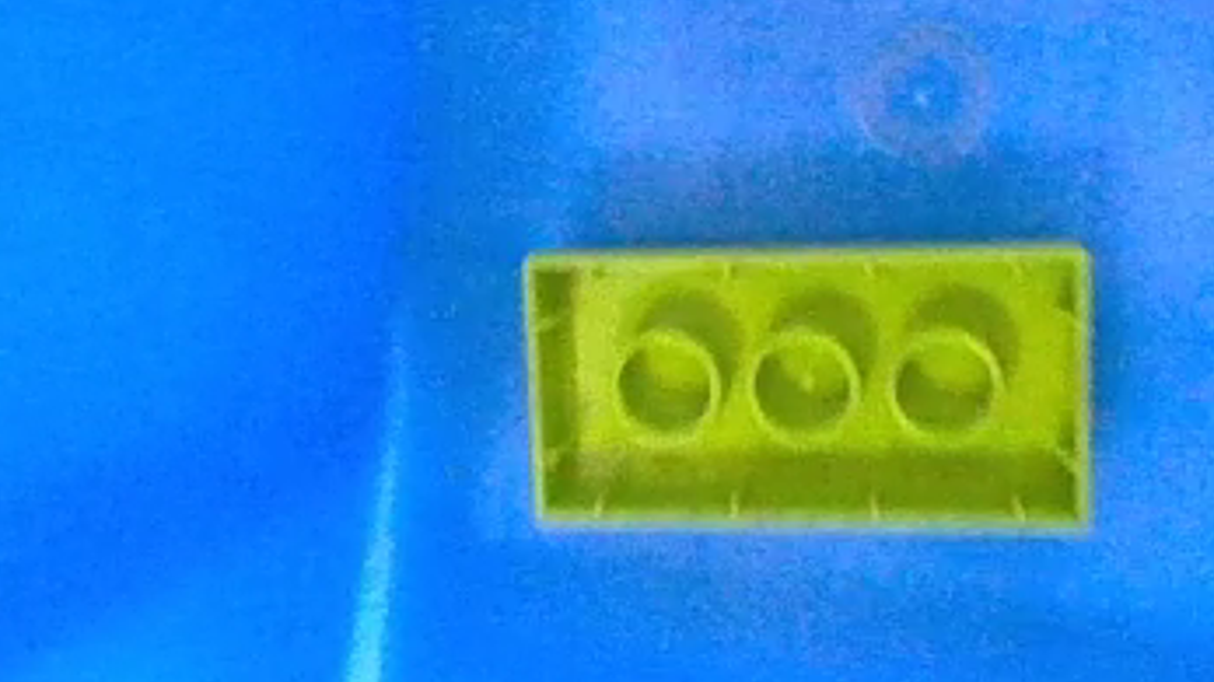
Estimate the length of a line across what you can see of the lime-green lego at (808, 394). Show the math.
Actual span ≈ 3.2 cm
Edges: (808, 250), (808, 522)
Apparent span = 522 − 250 = 272 px
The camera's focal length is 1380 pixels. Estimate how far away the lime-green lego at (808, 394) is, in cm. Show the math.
Depth = focal length × actual span / apparent span = 1380 × 3.2 / 272 = 16.2 cm
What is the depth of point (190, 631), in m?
0.14
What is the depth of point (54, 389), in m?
0.11
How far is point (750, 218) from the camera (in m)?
0.17
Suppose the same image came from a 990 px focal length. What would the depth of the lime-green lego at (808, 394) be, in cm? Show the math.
Depth = focal length × actual span / apparent span = 990 × 3.2 / 272 = 11.6 cm
